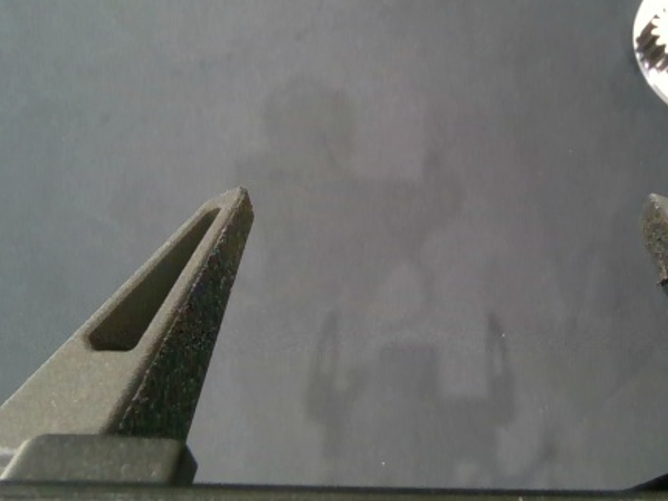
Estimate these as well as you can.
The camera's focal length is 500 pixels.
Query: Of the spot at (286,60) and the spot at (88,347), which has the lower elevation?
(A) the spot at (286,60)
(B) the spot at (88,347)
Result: (A)
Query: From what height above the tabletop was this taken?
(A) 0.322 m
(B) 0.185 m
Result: (A)
